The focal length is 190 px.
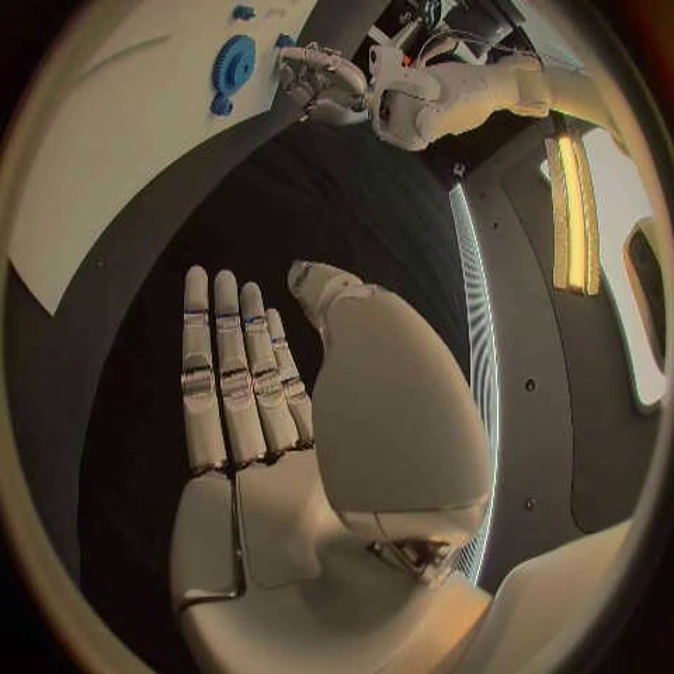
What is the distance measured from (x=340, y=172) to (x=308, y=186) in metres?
0.30

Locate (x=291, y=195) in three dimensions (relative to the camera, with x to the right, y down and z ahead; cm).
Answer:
(-18.1, -51.9, 77.5)

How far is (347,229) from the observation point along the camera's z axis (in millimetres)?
891

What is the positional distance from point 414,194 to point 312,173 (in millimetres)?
1030

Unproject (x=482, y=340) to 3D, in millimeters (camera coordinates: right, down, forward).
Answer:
(1172, 21, 1201)

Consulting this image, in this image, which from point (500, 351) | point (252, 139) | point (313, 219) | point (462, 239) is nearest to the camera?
point (252, 139)

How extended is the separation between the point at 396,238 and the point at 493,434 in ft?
4.14

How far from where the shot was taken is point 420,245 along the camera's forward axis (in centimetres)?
120.2

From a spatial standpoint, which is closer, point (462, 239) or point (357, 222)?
point (357, 222)

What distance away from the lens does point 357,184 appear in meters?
1.04

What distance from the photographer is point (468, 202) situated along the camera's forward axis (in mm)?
1759

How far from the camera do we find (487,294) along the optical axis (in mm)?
1336

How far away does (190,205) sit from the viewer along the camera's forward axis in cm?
22.4

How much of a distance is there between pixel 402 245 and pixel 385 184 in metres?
0.45

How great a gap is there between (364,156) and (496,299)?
4.681ft

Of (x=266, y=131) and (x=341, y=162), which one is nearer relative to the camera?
(x=266, y=131)

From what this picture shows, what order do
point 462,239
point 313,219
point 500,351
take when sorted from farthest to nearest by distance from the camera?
point 462,239 → point 500,351 → point 313,219

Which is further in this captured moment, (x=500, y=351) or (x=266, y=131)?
(x=500, y=351)

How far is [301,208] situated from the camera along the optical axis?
2.562 ft

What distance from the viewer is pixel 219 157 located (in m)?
0.23

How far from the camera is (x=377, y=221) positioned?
1.03 m

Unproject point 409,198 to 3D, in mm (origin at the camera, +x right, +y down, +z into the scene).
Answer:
(640, -904, 1323)

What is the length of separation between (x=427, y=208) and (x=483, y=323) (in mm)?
945
